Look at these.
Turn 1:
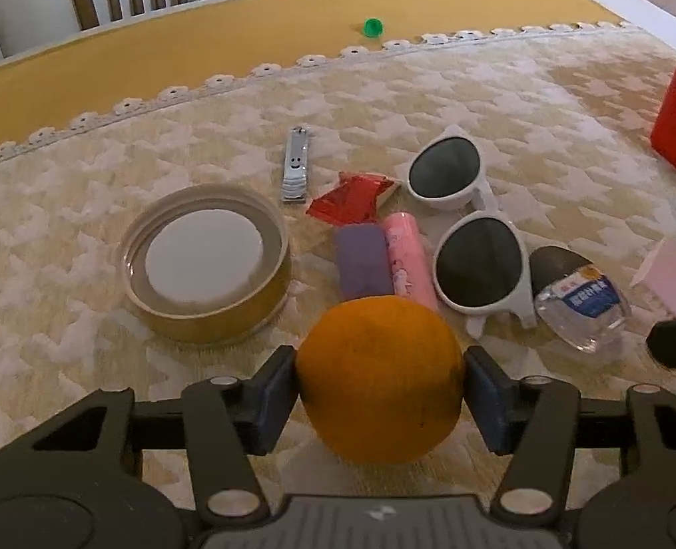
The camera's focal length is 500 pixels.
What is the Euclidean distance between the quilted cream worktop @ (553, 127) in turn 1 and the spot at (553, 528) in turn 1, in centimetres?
29.1 cm

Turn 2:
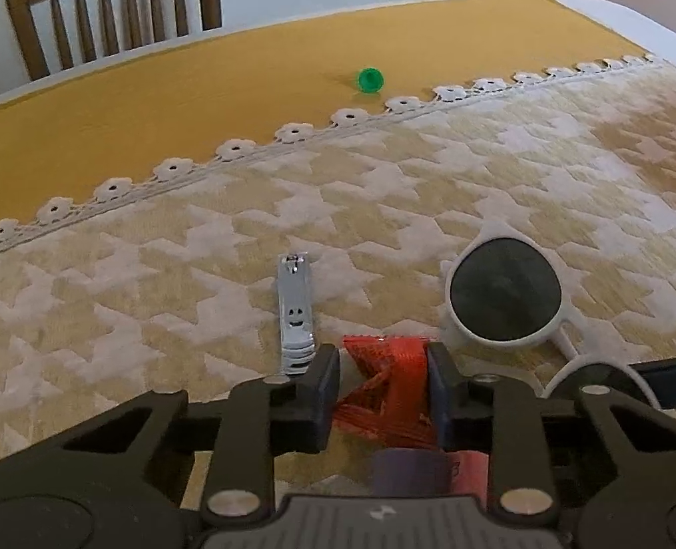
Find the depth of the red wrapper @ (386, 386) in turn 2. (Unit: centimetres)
13.8 cm, roughly.

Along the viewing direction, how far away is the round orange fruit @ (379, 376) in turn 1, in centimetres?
12.7 cm or so.

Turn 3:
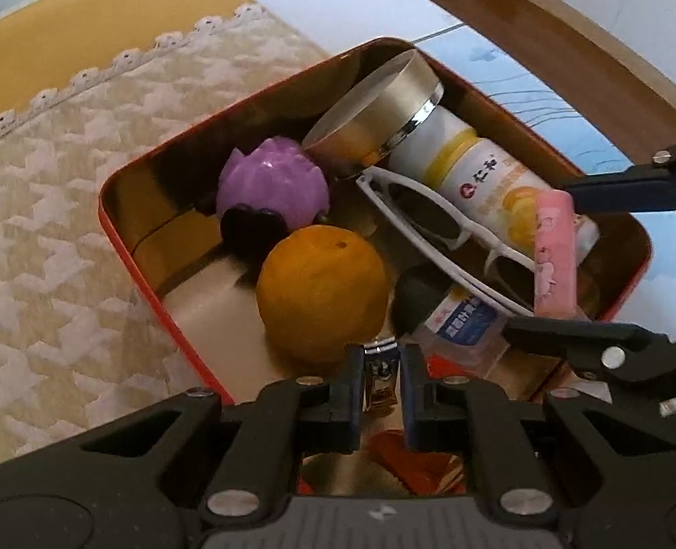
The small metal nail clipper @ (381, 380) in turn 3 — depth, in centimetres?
14.0 cm.

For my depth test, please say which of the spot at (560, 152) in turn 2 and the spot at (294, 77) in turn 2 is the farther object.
The farther one is the spot at (294, 77) in turn 2.

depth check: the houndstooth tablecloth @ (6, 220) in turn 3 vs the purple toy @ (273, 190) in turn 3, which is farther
It would be the houndstooth tablecloth.

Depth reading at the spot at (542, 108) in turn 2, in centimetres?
I'd say 29.0 cm.

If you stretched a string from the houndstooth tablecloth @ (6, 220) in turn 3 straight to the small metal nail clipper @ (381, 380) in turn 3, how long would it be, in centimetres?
approx 24.5 cm

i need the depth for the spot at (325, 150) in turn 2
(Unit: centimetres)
Roughly 25.9 cm from the viewpoint.

